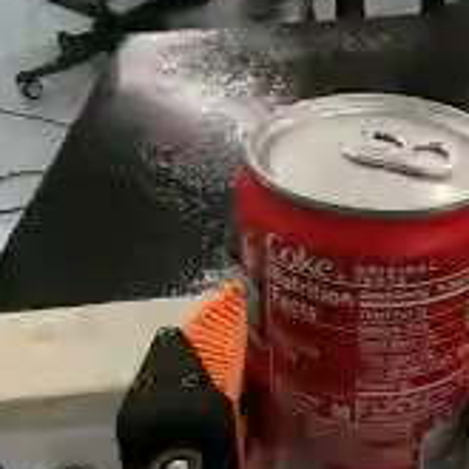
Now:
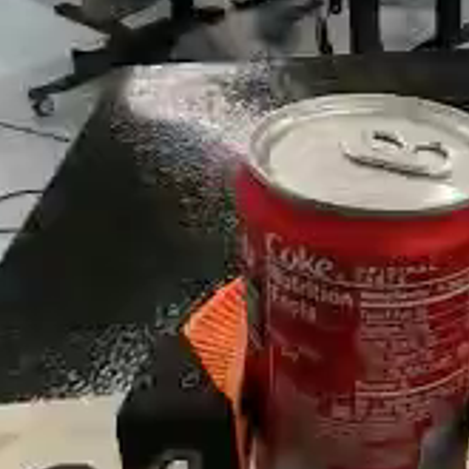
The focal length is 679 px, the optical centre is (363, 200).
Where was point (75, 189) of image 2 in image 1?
[92, 139]
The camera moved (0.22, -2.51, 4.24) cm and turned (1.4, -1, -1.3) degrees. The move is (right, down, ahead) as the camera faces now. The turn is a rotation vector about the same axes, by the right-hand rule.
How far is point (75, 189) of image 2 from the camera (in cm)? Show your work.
Same point in image 1: (92, 139)
Lens distortion: small
With the camera's turn undone = (92, 139) rotated by (-1.4, 1, 1.3) degrees = (107, 150)
Parallax in y = 150 - 189 = -39 px
Pixels from centre = 150 - 200 = -50 px
Depth = (focal length × move down - pixels from centre × move ahead) / parallax = (679 × (-2.51) - (-50) × 4.24) / (-39) = (-1704.29 - (-212)) / (-39) = -1492.29 / (-39) = 38.3 cm
